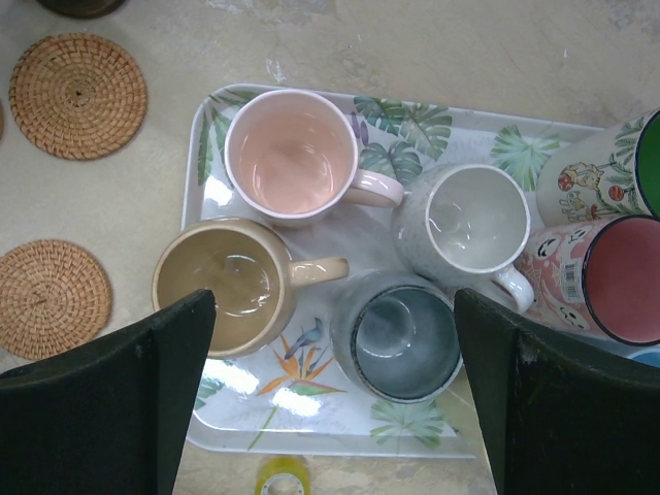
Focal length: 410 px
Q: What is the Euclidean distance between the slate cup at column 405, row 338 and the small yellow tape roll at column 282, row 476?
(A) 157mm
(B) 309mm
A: A
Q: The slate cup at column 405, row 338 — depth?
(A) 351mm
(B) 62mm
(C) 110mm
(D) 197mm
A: A
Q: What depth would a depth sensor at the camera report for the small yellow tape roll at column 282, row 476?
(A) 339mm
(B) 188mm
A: A
